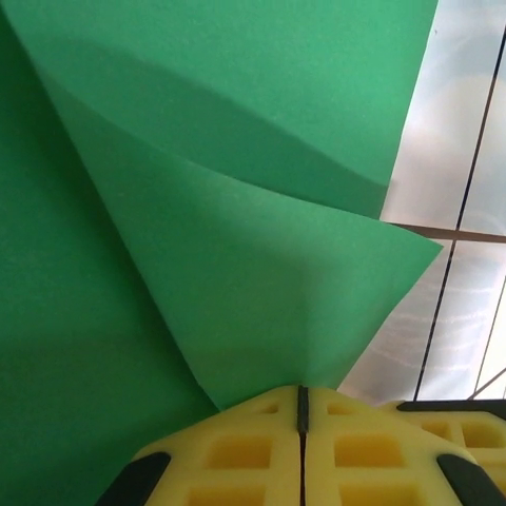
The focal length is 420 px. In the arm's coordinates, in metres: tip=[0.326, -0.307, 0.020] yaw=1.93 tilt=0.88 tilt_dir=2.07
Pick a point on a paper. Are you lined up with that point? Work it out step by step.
Paper: at (225, 211)
Going straight down, the gripper lands at: (268, 387)
Error right in the picture ≈ -0.013 m
Error up in the picture ≈ 0.047 m
Picture right, in the arm's axes = (cos(yaw), sin(yaw)) = (cos(1.93), sin(1.93)) = (-0.352, 0.936)
Picture up, in the arm's axes = (-sin(yaw), cos(yaw)) = (-0.936, -0.352)
Move = error right · picture right + error up · picture up = -0.013 · (-0.352, 0.936) + 0.047 · (-0.936, -0.352) = (-0.039, -0.029) m
Target = tip + move = (0.326, -0.307) + (-0.039, -0.029) = (0.287, -0.336) m
Length of the move = √((-0.039)² + (-0.029)²) = 0.049 m
Lined up (within 0.02 m)? 0.049 ≥ 0.02, so no
